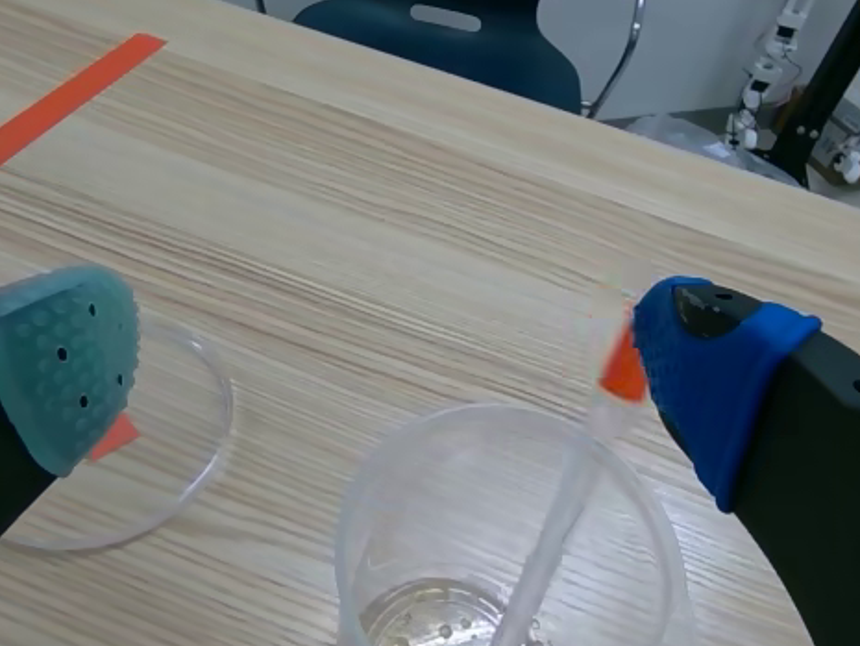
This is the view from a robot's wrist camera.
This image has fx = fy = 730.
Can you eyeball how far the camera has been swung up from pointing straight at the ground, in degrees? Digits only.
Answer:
40
